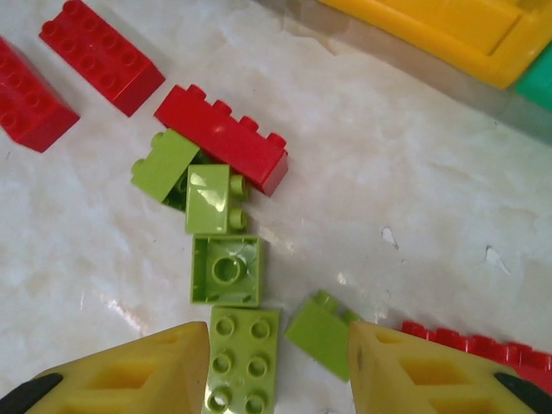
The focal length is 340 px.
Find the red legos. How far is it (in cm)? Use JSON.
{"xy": [102, 56], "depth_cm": 18.2}
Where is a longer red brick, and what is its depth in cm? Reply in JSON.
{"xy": [222, 139], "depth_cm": 15.6}
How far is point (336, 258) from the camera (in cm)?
17.4
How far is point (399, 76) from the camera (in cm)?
18.5
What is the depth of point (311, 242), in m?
0.176
